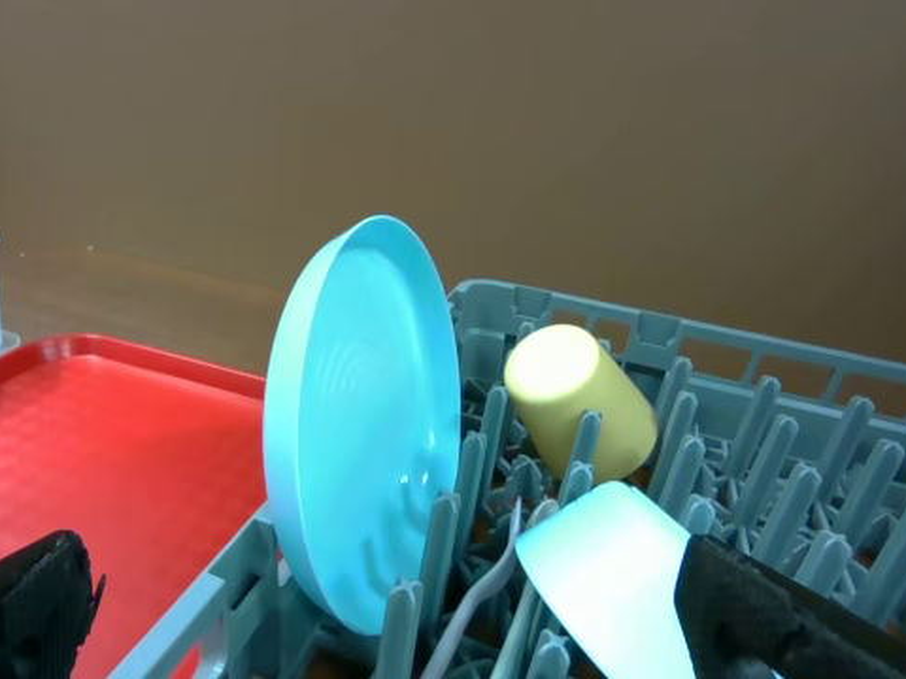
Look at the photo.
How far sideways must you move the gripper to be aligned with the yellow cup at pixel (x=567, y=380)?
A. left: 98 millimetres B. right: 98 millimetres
B
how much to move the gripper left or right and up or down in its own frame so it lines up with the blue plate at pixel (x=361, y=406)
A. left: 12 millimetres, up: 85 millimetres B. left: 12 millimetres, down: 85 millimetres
B
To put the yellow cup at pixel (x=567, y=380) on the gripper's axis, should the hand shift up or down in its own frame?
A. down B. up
A
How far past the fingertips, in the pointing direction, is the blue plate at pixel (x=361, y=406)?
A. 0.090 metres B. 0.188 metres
B
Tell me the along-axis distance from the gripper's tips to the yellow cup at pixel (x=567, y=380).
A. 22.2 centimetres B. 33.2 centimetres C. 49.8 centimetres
A
